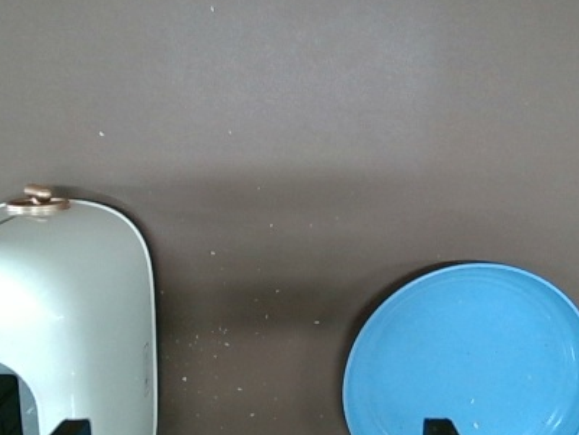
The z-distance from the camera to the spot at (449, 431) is 13.9 cm.
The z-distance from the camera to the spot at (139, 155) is 41.3 cm.
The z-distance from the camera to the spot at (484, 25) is 40.3 cm.
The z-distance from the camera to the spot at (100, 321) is 30.6 cm.
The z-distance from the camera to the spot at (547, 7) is 40.2 cm.
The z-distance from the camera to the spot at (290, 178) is 41.9 cm.
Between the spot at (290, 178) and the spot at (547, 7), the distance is 22.4 cm.
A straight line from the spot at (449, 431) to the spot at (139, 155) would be 32.8 cm long.
